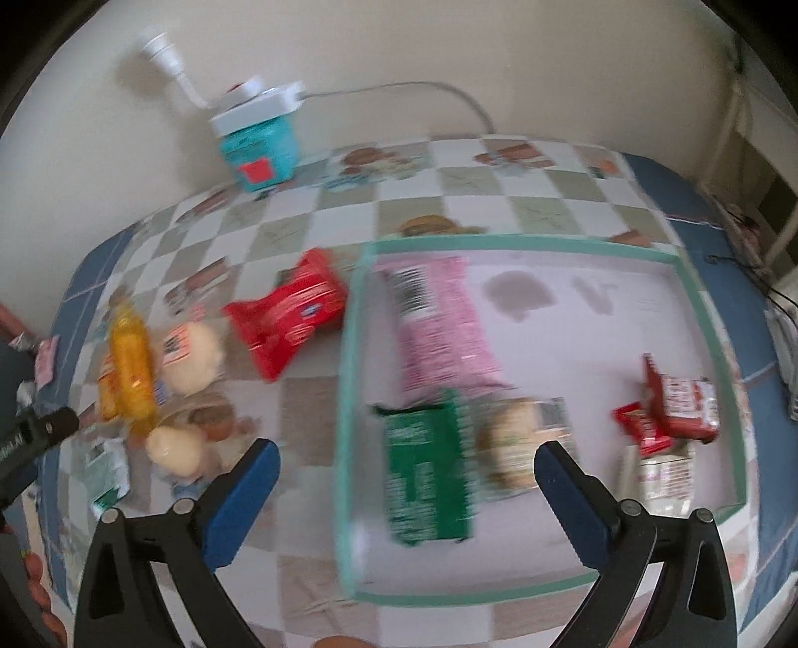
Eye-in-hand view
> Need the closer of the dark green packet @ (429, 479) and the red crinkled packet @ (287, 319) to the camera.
The dark green packet is nearer.
